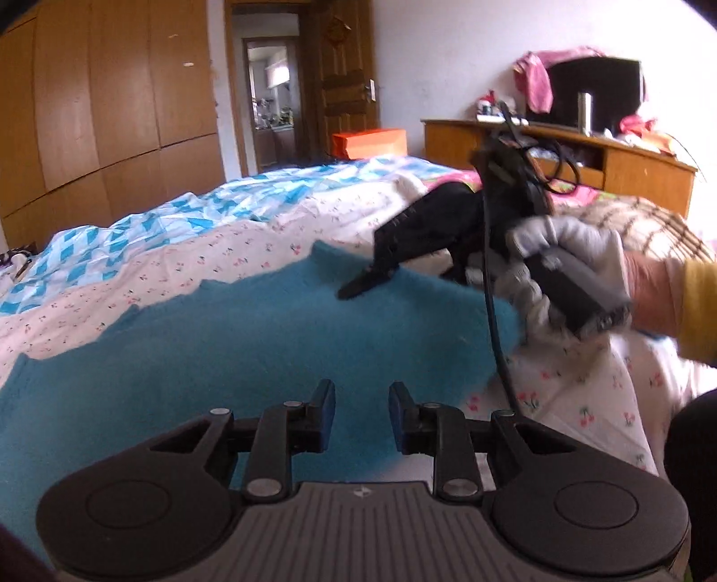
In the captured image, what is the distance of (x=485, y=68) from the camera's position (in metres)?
1.48

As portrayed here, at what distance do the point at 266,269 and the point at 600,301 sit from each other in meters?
0.37

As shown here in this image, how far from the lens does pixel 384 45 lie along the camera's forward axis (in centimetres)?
192.1

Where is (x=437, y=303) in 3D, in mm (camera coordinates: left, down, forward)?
(-54, -6, 237)

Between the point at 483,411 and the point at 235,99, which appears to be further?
the point at 235,99

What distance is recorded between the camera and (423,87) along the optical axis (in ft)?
6.18

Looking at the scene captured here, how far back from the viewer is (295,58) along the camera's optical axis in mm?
3102

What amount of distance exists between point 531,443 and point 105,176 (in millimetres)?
2322

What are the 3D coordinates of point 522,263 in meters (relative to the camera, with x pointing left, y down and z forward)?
(-0.110, -0.033, 0.210)

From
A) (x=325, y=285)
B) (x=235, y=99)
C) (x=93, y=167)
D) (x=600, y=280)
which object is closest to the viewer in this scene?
(x=600, y=280)

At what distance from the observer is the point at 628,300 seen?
0.15 meters

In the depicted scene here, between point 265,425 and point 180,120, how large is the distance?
229.4 centimetres

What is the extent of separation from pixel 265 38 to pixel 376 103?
216.8 cm

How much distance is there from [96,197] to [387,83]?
7.150 ft

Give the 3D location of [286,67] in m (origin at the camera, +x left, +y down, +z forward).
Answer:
(0.936, -3.029, 3.274)

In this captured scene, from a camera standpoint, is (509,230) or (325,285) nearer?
(509,230)

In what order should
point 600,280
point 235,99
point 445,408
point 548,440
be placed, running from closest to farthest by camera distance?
point 548,440
point 445,408
point 600,280
point 235,99

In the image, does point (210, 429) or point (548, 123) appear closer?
point (210, 429)

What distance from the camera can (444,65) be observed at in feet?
5.49

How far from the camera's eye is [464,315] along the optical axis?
0.22 meters

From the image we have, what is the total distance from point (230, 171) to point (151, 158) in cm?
63.2

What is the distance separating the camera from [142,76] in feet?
4.37

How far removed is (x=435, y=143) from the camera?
1.53 m
